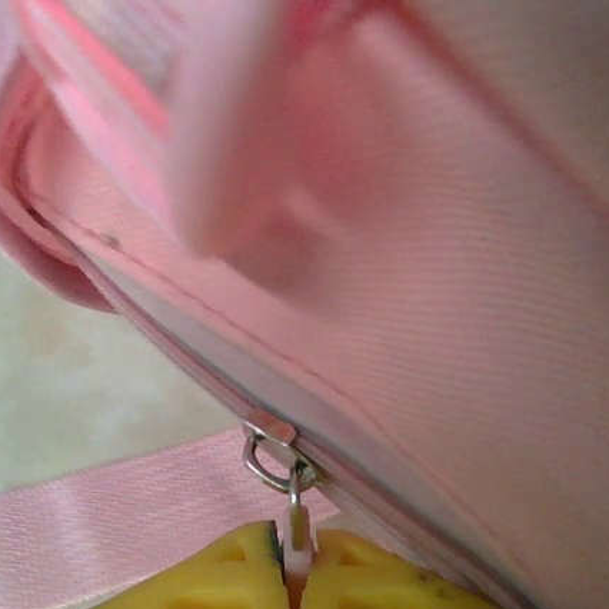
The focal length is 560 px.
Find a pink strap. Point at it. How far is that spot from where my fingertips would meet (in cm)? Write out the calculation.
Where the fingertips would meet: pixel (298, 561), depth ≈ 9.3 cm
Pink strap: pixel (6, 558), depth ≈ 11.3 cm
Forward = object depth − fingertip depth = 11.3 − 9.3 = 2.0 cm
Right of the fingertips ≈ -5.9 cm
Down from the fingertips ≈ 0.7 cm
Distance = √(forward² + right² + down²) = √(2.0² + (-5.9)² + 0.7²) = 6.3 cm
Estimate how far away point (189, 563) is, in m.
0.079
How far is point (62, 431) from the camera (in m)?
0.126
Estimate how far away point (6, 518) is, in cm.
11.6
